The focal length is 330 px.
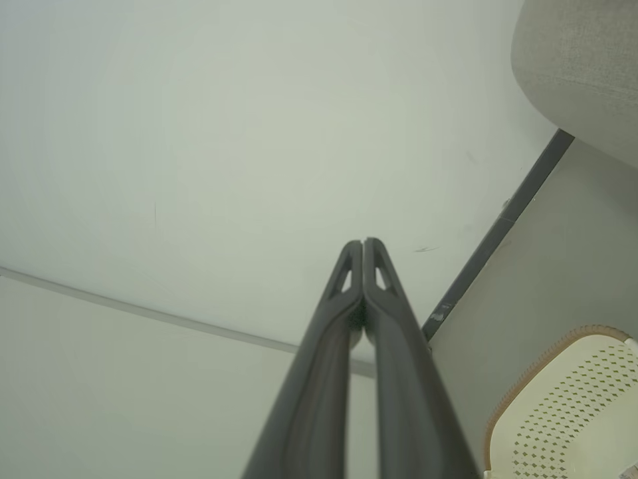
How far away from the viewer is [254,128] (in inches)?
28.74

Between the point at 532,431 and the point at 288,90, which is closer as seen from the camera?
the point at 532,431

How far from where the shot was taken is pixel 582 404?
0.437 m

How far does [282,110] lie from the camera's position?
711 millimetres

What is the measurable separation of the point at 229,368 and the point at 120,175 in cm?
62.4

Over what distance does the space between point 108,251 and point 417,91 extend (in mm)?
810

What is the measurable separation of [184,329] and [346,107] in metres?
0.840

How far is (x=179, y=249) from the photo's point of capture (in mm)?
879

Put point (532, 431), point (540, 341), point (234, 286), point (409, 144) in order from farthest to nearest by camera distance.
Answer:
1. point (234, 286)
2. point (409, 144)
3. point (540, 341)
4. point (532, 431)

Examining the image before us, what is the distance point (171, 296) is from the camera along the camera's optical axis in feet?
3.127

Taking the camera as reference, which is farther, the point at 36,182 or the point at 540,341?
the point at 36,182

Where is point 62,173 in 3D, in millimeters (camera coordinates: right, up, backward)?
(-566, 145, -775)

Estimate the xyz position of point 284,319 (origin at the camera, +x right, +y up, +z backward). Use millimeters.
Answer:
(-101, -240, -981)

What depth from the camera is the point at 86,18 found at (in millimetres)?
651

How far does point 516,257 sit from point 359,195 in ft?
1.292

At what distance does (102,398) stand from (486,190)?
3.659 feet

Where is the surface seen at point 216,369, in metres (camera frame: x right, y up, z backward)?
(-0.315, -0.403, -1.020)

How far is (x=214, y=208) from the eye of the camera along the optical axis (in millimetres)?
821

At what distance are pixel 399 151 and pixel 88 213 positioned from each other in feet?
2.425

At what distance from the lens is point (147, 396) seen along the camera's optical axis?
2.945 ft

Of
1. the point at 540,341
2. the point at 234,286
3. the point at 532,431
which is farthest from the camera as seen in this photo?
the point at 234,286

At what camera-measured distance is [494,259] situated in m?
0.790

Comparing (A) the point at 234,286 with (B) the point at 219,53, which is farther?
(A) the point at 234,286
